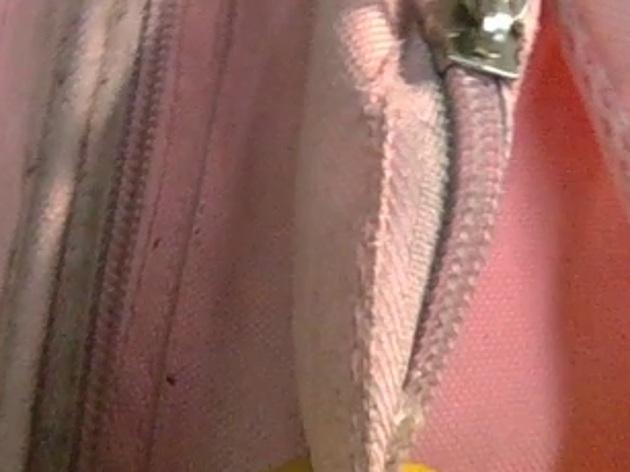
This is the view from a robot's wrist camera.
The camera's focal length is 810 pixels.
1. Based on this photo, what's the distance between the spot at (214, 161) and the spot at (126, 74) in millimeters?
approx. 17 millimetres
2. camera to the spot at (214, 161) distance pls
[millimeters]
approx. 112 millimetres
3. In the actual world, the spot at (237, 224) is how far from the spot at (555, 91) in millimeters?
approx. 44 millimetres
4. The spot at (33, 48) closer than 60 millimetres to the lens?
no
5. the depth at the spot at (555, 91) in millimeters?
approx. 96 millimetres
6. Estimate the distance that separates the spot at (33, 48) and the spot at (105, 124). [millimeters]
approx. 17 millimetres
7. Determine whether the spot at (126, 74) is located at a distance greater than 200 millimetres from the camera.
no
